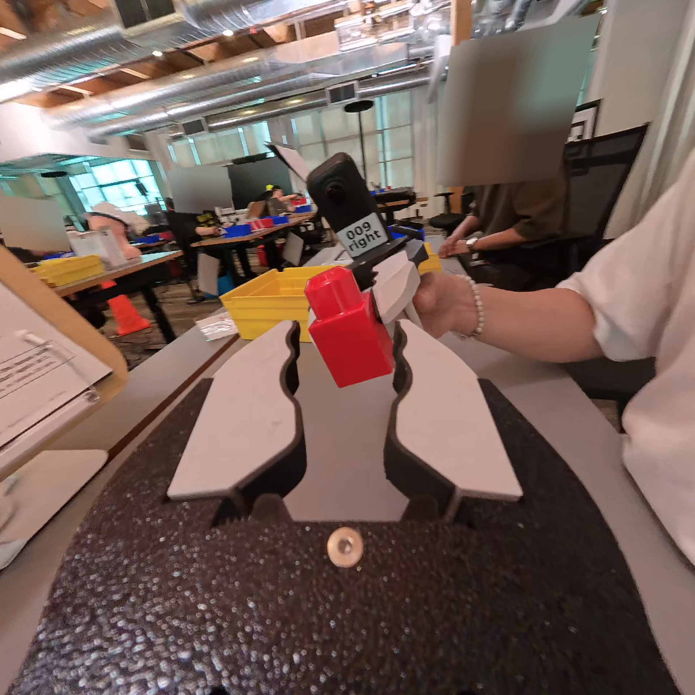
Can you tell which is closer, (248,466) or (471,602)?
(471,602)

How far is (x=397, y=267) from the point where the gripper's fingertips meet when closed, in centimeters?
6.5

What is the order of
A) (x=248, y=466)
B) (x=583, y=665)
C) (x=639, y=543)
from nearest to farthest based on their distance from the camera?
1. (x=583, y=665)
2. (x=248, y=466)
3. (x=639, y=543)

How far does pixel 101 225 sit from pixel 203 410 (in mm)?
2650

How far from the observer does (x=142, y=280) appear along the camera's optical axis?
6.333 ft

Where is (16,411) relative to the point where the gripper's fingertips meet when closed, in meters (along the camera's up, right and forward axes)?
(-0.069, -0.303, 0.125)

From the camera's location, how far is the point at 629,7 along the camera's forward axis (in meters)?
2.505

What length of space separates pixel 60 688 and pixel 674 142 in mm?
4403

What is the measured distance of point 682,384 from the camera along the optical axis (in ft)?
0.756

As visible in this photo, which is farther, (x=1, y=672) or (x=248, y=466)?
(x=1, y=672)

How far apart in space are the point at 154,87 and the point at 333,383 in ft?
21.383

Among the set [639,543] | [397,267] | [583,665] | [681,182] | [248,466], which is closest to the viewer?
[583,665]

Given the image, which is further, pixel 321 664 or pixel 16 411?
pixel 16 411

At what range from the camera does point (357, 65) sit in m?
4.438

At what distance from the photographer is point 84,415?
1.006ft

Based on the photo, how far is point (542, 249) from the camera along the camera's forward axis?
42.56 inches

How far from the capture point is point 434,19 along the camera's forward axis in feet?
11.740

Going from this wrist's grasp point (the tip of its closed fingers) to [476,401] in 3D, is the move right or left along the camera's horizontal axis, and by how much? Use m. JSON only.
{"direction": "right", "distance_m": 0.037}

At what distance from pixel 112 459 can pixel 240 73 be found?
19.518ft

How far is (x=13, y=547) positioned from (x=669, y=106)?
15.090 ft

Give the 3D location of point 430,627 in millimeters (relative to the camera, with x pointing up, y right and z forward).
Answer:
(-39, 12, 41)

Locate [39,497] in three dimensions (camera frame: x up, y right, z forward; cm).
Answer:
(-16.9, -34.7, 32.9)

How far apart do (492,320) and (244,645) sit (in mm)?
348

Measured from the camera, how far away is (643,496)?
24.1 cm

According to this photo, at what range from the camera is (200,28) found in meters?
2.844

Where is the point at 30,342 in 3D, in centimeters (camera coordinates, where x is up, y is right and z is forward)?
(0.5, -32.9, 30.2)

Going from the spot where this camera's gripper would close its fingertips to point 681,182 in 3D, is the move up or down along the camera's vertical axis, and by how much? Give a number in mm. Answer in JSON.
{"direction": "up", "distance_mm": 140}
